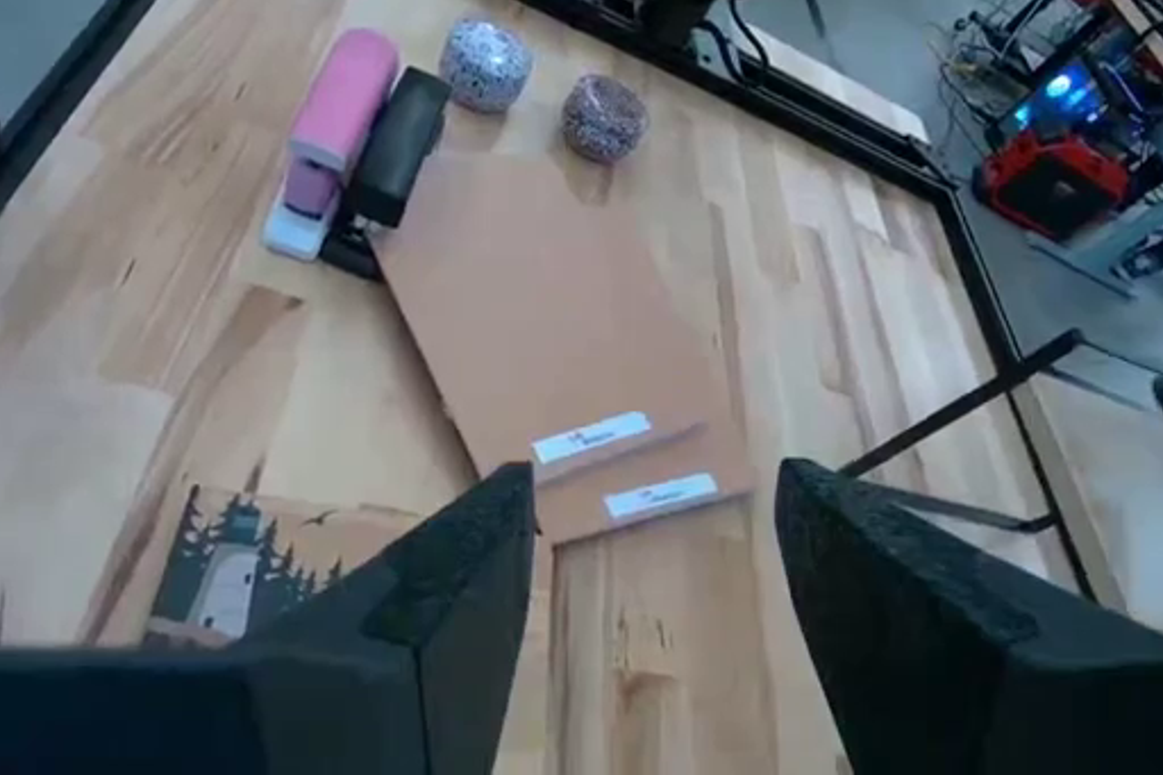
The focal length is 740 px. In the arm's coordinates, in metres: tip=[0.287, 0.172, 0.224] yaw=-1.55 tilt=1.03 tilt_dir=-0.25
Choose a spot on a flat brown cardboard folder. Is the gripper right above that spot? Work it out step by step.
Flat brown cardboard folder: pixel (557, 332)
Where the gripper would land: (381, 737)
Offset right in the image ~ 0.071 m
Offset up in the image ~ 0.232 m
Image right, in the arm's axes = (cos(yaw), sin(yaw)) = (cos(-1.55), sin(-1.55)) = (0.021, -1.000)
Image up, in the arm's axes = (-sin(yaw), cos(yaw)) = (1.000, 0.021)
Move = offset right * image right + offset up * image up = 0.071 * (0.021, -1.000) + 0.232 * (1.000, 0.021) = (0.233, -0.066) m
New position = tip + move = (0.287, 0.172) + (0.233, -0.066) = (0.520, 0.106) m
Distance to move = sqrt(0.233**2 + (-0.066)**2) = 0.242 m
Lined up (within 0.02 m)? 0.242 >= 0.02, so no
